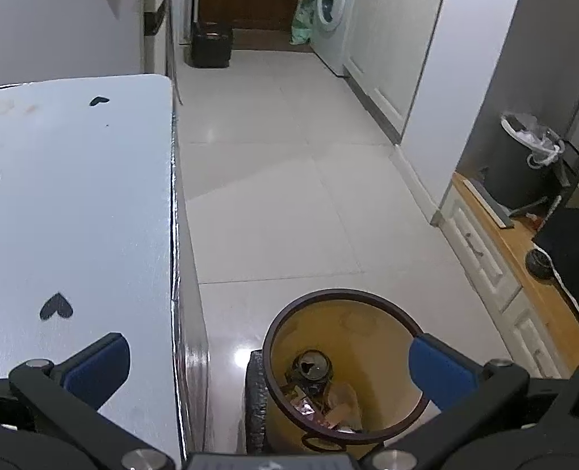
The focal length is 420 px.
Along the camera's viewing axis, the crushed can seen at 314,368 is 70 centimeters out.
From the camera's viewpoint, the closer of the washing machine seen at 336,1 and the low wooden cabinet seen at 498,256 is the low wooden cabinet.
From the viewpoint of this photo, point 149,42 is 105 centimeters away.
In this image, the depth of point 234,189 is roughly 162 centimeters.
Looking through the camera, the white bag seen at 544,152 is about 116 centimeters away.
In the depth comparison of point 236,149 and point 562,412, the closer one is point 562,412.
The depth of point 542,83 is 122 centimeters.
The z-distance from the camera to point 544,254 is 112 centimeters.
